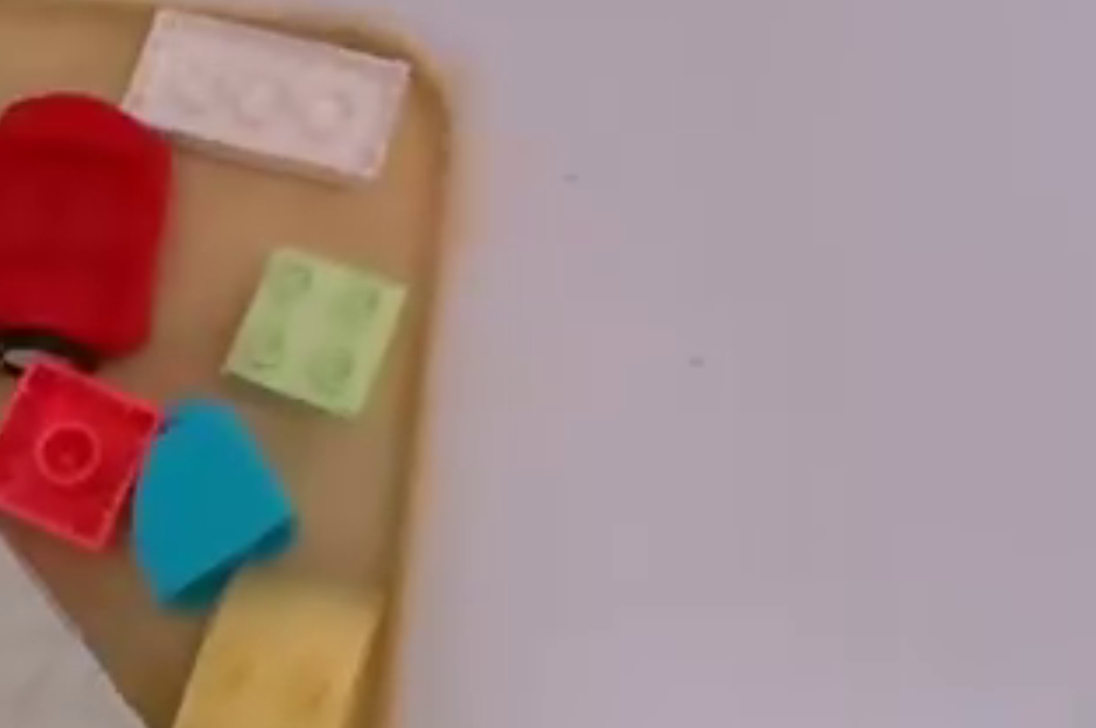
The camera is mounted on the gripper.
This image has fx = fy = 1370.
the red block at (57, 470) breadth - 3.1 cm.
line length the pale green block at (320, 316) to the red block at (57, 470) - 6.5 cm.
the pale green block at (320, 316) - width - 3.1 cm.
